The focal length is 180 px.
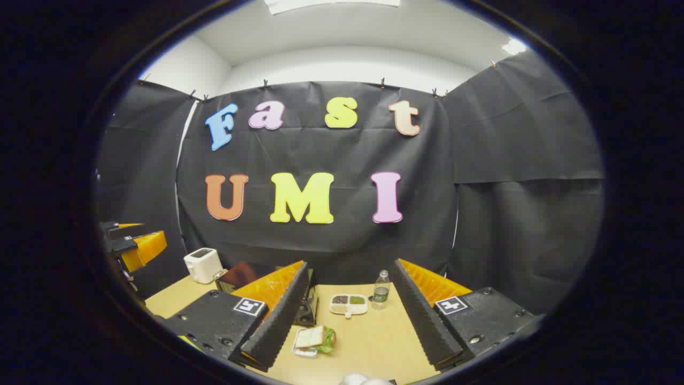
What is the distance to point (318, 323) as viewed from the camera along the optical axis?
46.8 centimetres

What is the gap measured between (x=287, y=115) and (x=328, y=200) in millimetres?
655

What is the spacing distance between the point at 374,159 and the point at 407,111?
0.477m

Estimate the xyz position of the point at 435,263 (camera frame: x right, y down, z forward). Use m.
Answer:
(0.543, 0.455, 0.846)

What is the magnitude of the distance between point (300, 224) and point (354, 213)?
0.294 meters

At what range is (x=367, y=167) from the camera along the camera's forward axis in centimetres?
90.8

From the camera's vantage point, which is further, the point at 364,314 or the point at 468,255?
the point at 468,255

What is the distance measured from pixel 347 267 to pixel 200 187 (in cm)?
101.9

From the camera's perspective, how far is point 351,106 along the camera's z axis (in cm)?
94.7

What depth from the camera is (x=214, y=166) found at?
0.825 meters

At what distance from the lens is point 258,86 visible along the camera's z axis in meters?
0.914

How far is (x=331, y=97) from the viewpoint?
0.950 m

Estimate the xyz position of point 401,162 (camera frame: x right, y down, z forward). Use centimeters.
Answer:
(31.3, -20.8, 90.0)

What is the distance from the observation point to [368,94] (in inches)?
37.84

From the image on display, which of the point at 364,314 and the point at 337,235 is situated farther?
the point at 337,235

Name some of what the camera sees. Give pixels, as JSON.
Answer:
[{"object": "sandwich", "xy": [315, 338]}]

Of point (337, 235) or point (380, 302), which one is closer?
point (380, 302)

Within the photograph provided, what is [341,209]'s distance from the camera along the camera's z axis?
89.0 cm
